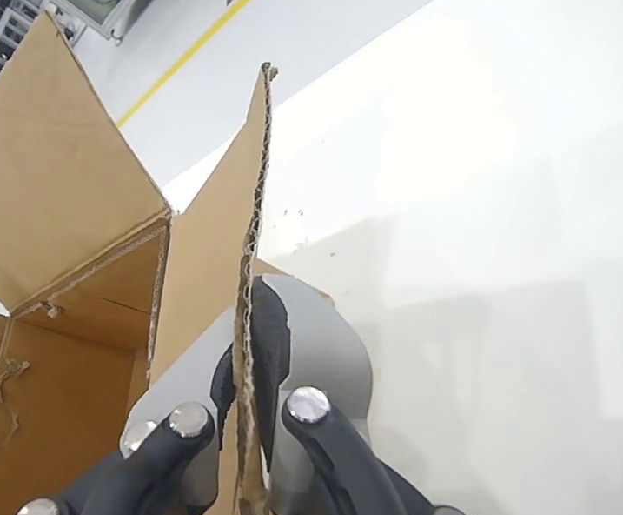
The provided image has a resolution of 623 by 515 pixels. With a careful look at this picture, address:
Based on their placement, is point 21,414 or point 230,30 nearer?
point 21,414

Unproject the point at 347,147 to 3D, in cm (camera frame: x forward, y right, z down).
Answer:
(39.9, 2.9, -9.8)

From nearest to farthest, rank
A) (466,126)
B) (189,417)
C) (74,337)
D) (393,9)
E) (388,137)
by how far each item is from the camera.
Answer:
(189,417), (466,126), (388,137), (74,337), (393,9)

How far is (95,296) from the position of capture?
34.7 cm

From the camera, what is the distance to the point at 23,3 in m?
4.427

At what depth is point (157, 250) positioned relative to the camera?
0.276 m

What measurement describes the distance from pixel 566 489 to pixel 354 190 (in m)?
0.258

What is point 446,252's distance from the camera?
0.989 ft

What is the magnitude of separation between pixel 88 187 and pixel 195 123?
6.227 ft

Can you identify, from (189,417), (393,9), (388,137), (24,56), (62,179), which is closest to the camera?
(189,417)

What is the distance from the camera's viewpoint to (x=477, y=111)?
1.076 feet

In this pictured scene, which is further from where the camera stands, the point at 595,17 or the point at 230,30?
the point at 230,30

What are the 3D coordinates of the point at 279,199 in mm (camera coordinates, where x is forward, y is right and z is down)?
(433, -37, -57)

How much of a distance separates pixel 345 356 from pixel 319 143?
34.9 centimetres

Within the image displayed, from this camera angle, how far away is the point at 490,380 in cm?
25.3

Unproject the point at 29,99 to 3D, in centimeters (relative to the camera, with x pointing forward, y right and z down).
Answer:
(24.6, -17.6, -9.9)

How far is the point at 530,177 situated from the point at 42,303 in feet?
1.358

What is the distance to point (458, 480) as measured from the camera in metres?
0.240

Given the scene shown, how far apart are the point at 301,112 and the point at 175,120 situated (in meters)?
1.927

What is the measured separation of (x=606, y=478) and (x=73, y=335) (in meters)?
0.489

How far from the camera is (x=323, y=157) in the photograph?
41.5 centimetres

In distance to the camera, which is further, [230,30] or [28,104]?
[230,30]

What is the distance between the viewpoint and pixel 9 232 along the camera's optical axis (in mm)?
324
